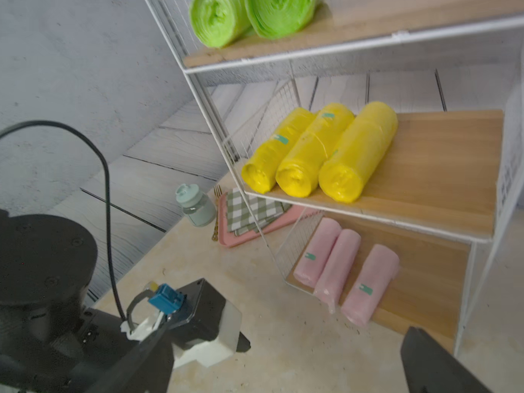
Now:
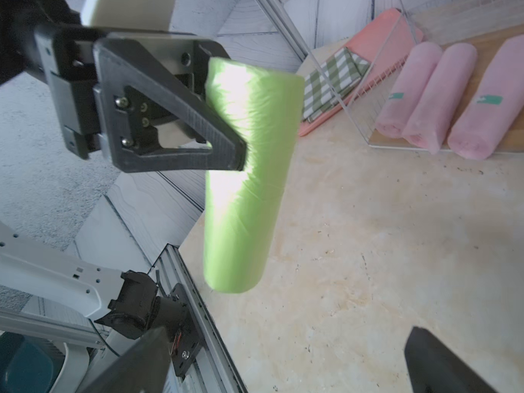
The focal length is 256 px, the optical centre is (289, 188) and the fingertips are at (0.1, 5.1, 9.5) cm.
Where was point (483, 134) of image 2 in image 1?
[360, 315]
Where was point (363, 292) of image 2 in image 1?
out of view
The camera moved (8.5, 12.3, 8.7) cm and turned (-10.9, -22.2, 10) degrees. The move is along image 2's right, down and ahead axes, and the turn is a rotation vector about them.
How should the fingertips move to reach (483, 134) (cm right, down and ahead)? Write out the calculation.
In image 1: (360, 315)
Lens distortion: small, but non-square pixels can throw off triangulation
Depth by eye ≈ 24.8 cm
Right of the camera ≈ 18.8 cm
Down from the camera ≈ -4.9 cm
From the fingertips = (right, down, depth) − fingertips = (18.8, -4.9, 24.8) − (0.1, 5.1, 9.5) = (18.7, -10.0, 15.3) cm
Would the fingertips close on that exact spot? no
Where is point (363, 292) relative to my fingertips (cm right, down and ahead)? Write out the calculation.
In image 1: out of view, so can't triangulate
Depth by eye ≈ 30.3 cm
Right of the camera ≈ 8.8 cm
Down from the camera ≈ 11.5 cm
From the fingertips = (right, down, depth) − fingertips = (8.8, 11.5, 30.3) − (0.1, 5.1, 9.5) = (8.7, 6.4, 20.8) cm
Would the fingertips close on that exact spot? no
